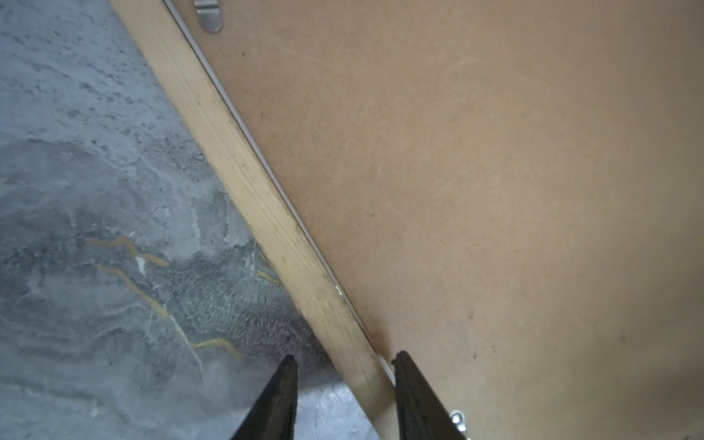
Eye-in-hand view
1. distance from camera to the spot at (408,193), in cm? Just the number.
10.4
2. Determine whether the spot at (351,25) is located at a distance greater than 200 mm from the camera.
No
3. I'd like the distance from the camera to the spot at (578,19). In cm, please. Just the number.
11.9
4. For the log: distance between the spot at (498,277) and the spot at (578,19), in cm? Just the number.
12.2
